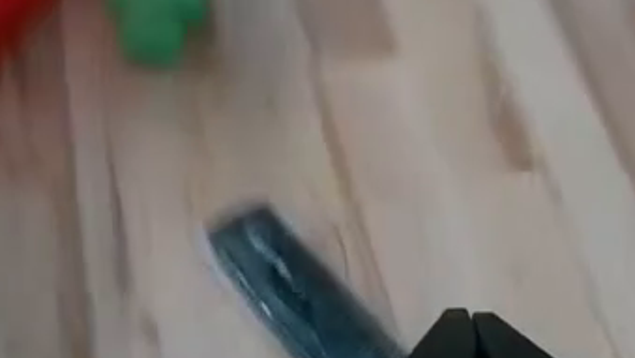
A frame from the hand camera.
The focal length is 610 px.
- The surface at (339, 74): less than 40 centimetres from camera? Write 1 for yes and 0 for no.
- 1
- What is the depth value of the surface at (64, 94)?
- Approx. 23.5 centimetres.
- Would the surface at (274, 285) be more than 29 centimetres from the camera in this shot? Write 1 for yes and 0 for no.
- 0
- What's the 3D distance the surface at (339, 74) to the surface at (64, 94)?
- Approx. 10.1 centimetres.
